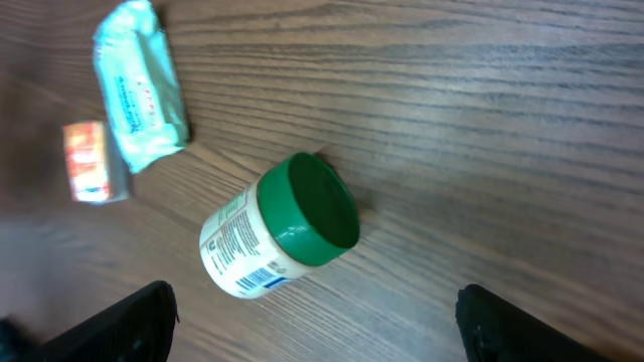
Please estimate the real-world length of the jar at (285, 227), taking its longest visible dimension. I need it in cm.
About 9.8 centimeters, I think.
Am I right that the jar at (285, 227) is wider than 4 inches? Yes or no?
no
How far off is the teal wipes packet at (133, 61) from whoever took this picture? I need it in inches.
About 10.1 inches from the camera.
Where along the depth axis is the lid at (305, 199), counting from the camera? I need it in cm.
It's about 17.2 centimeters away.
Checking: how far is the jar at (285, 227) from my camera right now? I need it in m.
0.166 meters.
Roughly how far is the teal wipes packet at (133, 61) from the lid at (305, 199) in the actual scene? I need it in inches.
My estimate is 7.6 inches.
